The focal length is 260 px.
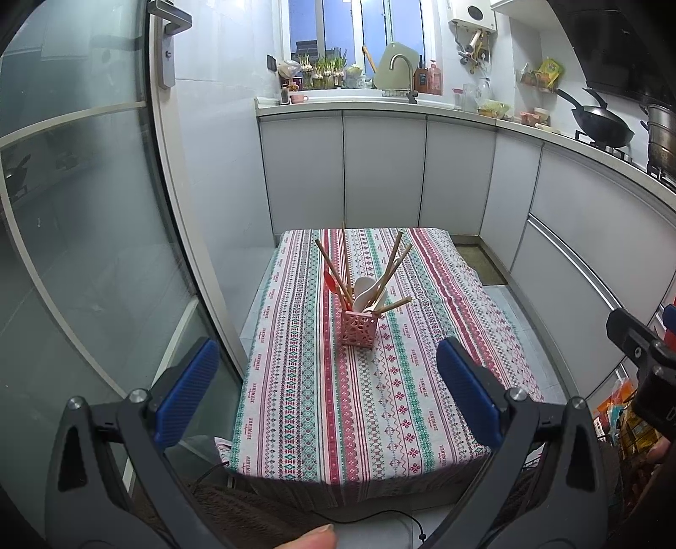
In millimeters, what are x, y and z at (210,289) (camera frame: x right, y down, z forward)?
(-230, 44, 477)

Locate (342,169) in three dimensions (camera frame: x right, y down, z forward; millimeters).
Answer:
(74, -455, 1145)

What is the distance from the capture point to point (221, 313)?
52.2cm

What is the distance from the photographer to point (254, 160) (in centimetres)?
99.7

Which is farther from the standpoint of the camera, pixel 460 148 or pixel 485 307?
pixel 460 148

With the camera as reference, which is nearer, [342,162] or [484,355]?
[484,355]

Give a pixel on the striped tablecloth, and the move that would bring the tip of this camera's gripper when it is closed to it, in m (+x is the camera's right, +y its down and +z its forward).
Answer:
(320, 405), offset (-0.009, 0.189, 0.249)

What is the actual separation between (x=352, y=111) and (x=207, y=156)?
67.7 centimetres

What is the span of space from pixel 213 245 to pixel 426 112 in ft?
3.366

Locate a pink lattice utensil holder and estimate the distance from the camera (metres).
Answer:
(359, 327), 0.452 metres

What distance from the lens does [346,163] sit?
1.127 meters

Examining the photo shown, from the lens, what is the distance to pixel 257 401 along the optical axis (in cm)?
38.2

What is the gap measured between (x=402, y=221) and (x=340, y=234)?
1.852ft

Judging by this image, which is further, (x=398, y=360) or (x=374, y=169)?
(x=374, y=169)

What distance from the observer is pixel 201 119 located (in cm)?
56.4

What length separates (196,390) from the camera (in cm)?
8.4

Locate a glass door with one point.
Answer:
(76,220)

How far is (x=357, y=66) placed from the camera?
1292 mm

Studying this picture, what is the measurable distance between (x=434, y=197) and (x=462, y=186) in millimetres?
172

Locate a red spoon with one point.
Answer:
(331, 281)

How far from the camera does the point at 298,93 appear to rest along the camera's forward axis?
1.331m
